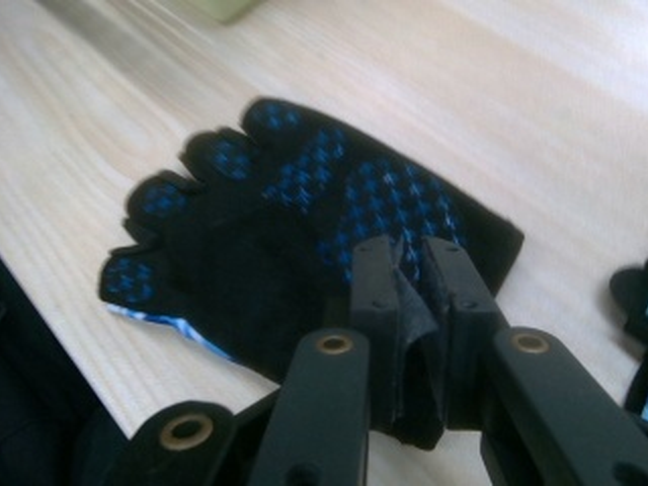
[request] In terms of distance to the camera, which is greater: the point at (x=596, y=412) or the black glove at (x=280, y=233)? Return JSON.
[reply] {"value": "black glove at (x=280, y=233)"}
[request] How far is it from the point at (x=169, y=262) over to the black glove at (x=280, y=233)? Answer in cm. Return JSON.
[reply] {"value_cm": 3.7}
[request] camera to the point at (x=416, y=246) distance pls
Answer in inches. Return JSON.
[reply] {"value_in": 4.4}
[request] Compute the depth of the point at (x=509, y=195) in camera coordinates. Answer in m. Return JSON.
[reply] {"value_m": 0.141}
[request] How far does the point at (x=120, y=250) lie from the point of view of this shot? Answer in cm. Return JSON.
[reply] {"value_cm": 15.4}
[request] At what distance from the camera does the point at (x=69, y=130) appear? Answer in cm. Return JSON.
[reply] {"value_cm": 18.9}
